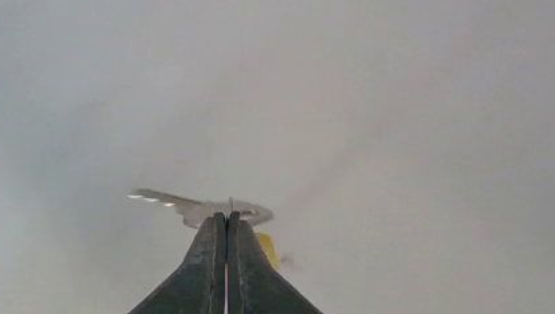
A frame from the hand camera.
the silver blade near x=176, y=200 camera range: 39.1 cm
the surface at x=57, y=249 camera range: 39.4 cm
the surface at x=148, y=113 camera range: 42.3 cm
